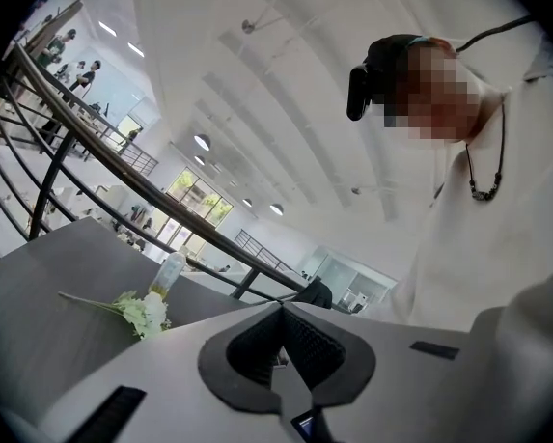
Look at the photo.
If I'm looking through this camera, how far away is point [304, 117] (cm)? 271.0 cm.
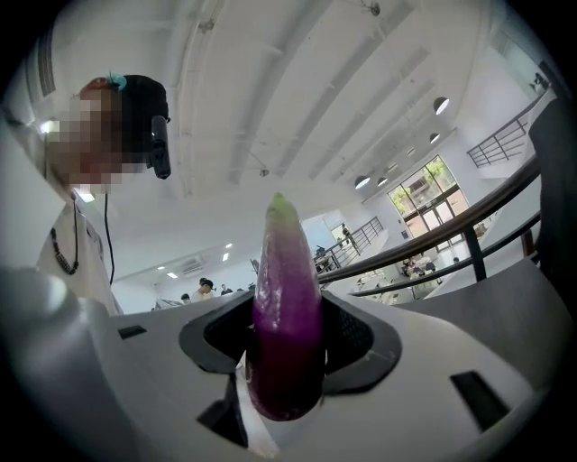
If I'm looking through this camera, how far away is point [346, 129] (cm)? 309.3 cm.
